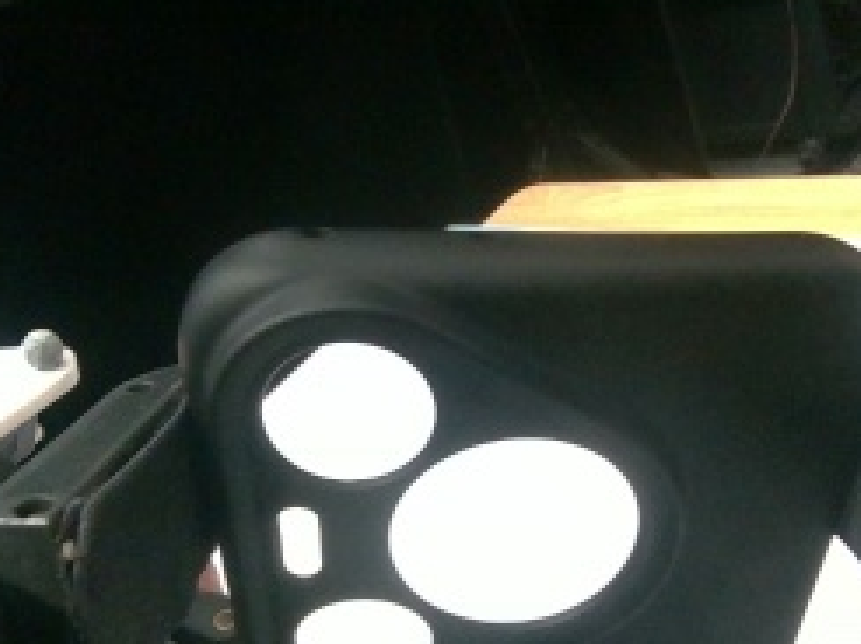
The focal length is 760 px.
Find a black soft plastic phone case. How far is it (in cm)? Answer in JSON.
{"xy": [684, 355], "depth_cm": 7.9}
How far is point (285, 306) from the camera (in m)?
0.075
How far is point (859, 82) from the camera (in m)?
1.586
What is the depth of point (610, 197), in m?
0.612
